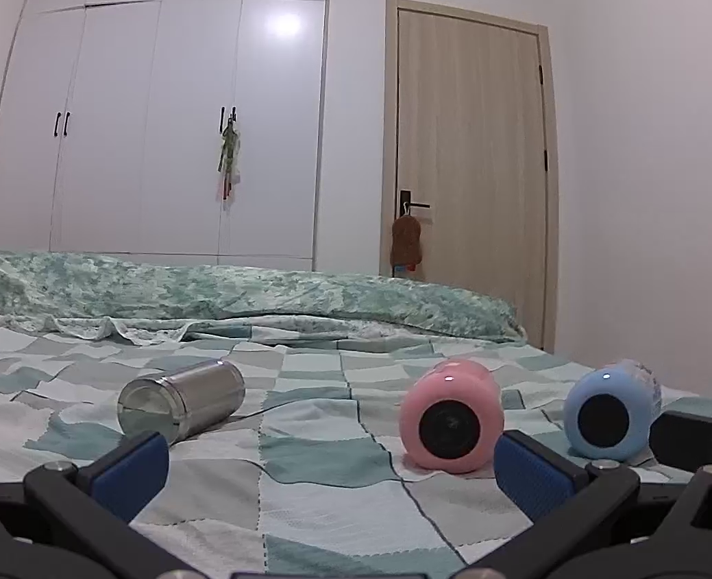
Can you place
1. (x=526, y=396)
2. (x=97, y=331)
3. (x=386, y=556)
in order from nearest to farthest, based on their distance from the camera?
1. (x=386, y=556)
2. (x=526, y=396)
3. (x=97, y=331)

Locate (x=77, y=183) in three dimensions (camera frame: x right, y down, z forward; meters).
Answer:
(-1.332, -0.522, 2.171)

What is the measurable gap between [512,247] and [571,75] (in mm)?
991

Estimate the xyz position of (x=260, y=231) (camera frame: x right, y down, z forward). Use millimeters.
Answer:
(-431, -263, 2284)

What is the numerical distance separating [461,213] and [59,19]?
2374 mm

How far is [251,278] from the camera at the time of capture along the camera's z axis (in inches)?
46.81

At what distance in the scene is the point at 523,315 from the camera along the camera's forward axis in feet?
8.079

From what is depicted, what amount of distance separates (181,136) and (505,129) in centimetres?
159.2

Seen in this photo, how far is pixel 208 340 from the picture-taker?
996 millimetres

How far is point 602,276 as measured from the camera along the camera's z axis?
2.158 m

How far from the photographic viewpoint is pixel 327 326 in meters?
1.079

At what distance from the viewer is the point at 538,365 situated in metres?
0.812

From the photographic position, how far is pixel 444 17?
2.415 m

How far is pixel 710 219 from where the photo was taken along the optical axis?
1.491 metres

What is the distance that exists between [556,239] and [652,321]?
79.5cm

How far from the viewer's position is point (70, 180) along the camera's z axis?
85.32 inches

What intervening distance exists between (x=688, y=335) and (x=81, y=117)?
2.819 meters

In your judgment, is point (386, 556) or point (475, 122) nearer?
point (386, 556)

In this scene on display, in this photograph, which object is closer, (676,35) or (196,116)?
(676,35)

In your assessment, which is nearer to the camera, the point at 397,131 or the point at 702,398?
the point at 702,398

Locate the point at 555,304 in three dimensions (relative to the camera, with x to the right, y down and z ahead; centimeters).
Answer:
(101.9, 7.2, 248.5)

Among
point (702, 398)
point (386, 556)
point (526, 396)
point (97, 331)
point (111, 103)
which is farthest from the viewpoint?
point (111, 103)

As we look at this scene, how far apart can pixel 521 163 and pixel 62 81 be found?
2.384 meters
